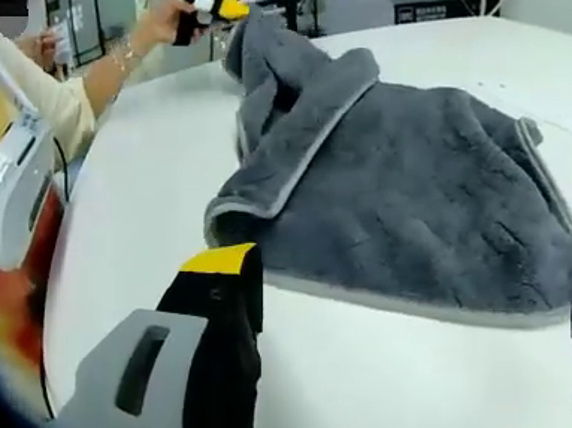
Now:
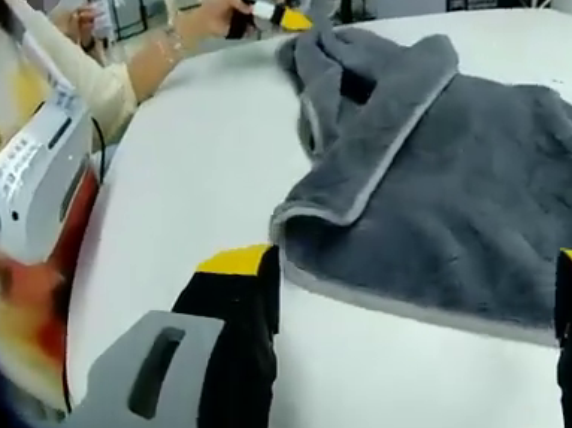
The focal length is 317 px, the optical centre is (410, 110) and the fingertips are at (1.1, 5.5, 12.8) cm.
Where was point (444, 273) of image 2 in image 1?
[347, 257]
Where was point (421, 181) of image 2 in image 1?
[338, 177]
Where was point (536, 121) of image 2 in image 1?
[445, 119]
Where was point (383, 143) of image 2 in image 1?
[304, 143]
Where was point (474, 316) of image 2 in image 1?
[373, 293]
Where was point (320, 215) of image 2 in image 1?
[247, 211]
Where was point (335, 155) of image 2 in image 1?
[262, 154]
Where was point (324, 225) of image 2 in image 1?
[251, 219]
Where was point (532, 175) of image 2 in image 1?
[439, 168]
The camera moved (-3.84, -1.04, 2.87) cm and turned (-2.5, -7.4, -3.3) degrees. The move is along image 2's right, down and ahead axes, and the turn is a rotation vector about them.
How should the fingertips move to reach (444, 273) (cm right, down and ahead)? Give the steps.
In image 1: (347, 257)
Lens distortion: too large to triangulate
Depth by eye ~ 16.2 cm
Right of the camera ~ 1.9 cm
Down from the camera ~ 9.3 cm
Offset = (right, down, depth) - fingertips = (1.9, 9.3, 16.2) - (1.1, 5.5, 12.8) = (0.8, 3.8, 3.4) cm
Between the fingers? no
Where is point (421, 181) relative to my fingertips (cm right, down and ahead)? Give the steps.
In image 1: (338, 177)
Lens distortion: too large to triangulate
Depth by eye ~ 23.4 cm
Right of the camera ~ 0.9 cm
Down from the camera ~ 5.4 cm
Offset = (right, down, depth) - fingertips = (0.9, 5.4, 23.4) - (1.1, 5.5, 12.8) = (-0.2, -0.1, 10.6) cm
Between the fingers? no
